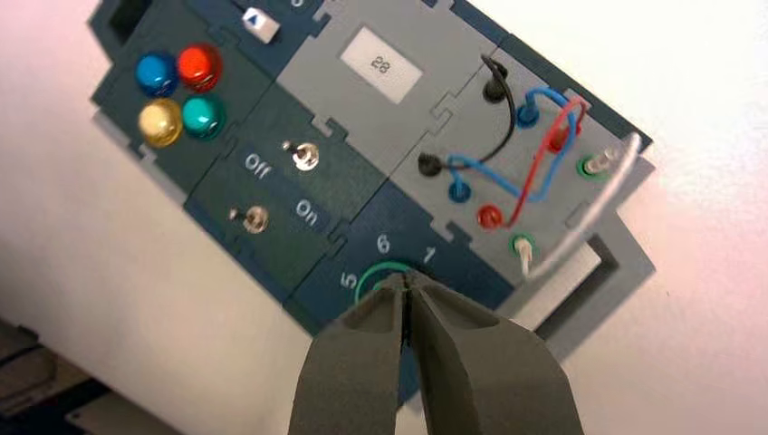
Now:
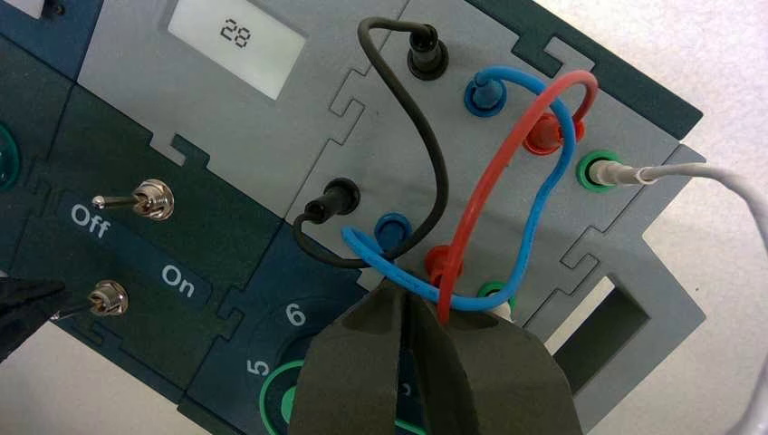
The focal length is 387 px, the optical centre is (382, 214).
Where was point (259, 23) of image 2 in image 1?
[397, 60]
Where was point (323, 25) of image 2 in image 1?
[435, 66]
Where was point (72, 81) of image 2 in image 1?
[272, 80]
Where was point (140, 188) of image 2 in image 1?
[299, 147]
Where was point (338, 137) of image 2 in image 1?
[433, 130]
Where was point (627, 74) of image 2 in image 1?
[609, 113]
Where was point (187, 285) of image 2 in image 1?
[313, 215]
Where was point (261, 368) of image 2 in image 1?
[351, 281]
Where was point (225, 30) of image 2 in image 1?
[374, 62]
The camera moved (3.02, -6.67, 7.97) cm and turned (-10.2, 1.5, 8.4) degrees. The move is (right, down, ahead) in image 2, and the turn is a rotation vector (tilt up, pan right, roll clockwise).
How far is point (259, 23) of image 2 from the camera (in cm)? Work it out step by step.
In image 1: (397, 60)
Lens distortion: small
Corrected for the turn = (397, 60) rotated by (10.2, -1.5, -8.4) degrees = (358, -26)
Disparity in x = 358 - 259 = 99 px
Pixels from centre = 358 - 382 = -24 px
Depth = (focal length * move right - pixels from centre * move ahead) / disparity = (387 * 3.02 - (-24) * 7.97) / 99 = (1168.74 - (-191.28)) / 99 = 1360.02 / 99 = 13.7 cm
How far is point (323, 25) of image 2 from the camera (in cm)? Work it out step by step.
In image 1: (435, 66)
Lens distortion: small
Corrected for the turn = (435, 66) rotated by (10.2, -1.5, -8.4) degrees = (400, -25)
Disparity in x = 400 - 323 = 77 px
Pixels from centre = 400 - 382 = 18 px
Depth = (focal length * move right - pixels from centre * move ahead) / disparity = (387 * 3.02 - 18 * 7.97) / 77 = (1168.74 - 143.46) / 77 = 1025.28 / 77 = 13.3 cm
